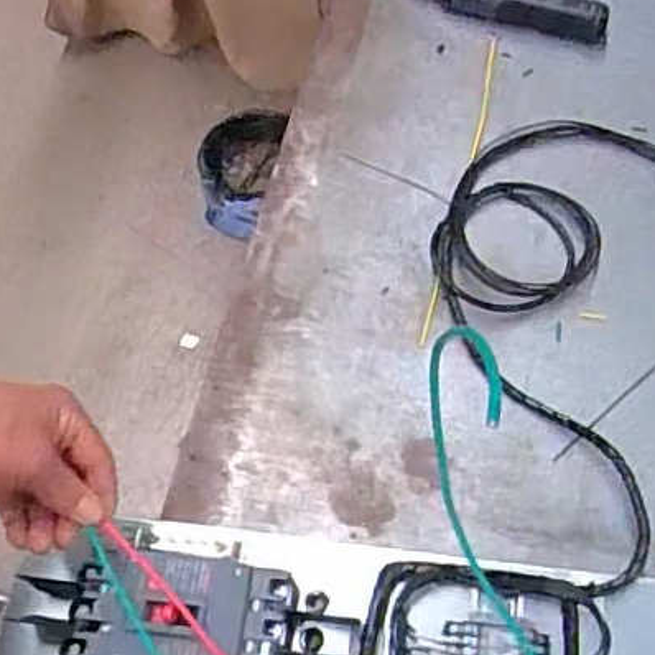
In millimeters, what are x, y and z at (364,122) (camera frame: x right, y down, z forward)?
(33, -183, 822)

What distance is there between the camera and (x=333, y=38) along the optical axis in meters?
0.862

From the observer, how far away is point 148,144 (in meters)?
1.626

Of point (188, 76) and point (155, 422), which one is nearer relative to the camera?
point (155, 422)

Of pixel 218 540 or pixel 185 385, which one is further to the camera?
pixel 185 385

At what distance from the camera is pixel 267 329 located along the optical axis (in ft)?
2.452

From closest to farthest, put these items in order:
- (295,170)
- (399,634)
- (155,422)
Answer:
(399,634)
(295,170)
(155,422)

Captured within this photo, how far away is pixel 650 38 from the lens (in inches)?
33.37

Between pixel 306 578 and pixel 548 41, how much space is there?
0.533m

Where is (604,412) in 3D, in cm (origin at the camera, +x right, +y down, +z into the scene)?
(21.6, 6.6, 71.5)

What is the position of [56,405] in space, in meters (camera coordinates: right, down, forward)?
(-0.166, 0.048, 0.574)

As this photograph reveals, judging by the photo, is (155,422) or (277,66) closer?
(155,422)

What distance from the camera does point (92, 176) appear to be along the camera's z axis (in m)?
1.605

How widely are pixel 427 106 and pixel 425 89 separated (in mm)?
19

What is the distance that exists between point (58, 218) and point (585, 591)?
3.865 feet

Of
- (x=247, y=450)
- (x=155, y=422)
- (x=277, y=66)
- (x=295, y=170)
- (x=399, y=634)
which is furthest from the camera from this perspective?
(x=277, y=66)

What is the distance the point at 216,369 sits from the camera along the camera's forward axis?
73.9 centimetres

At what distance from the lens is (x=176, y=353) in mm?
1398

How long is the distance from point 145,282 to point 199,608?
3.008ft

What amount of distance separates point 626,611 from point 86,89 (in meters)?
1.353

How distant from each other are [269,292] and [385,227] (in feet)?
0.372

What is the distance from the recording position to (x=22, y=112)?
167.5 cm

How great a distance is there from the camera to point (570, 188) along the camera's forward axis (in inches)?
31.07
